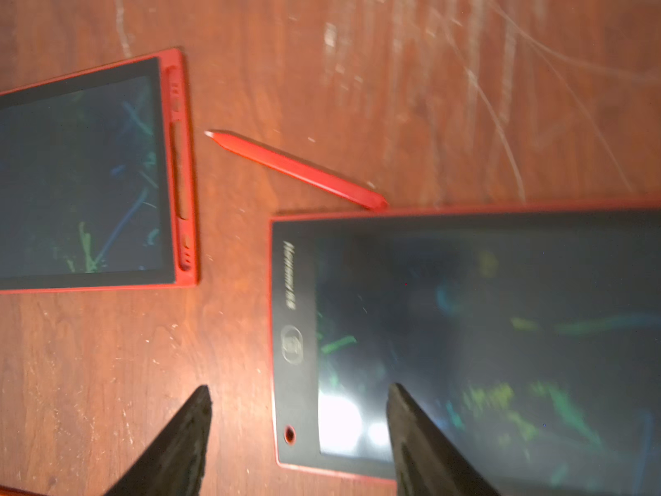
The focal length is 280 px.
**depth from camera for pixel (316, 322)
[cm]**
16.3 cm

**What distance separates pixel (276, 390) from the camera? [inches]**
6.6 in

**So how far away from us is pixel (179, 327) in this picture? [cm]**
17.5 cm

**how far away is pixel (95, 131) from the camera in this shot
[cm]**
17.3 cm

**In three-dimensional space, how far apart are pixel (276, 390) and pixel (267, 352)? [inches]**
0.8 in

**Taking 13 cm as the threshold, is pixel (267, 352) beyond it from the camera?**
yes

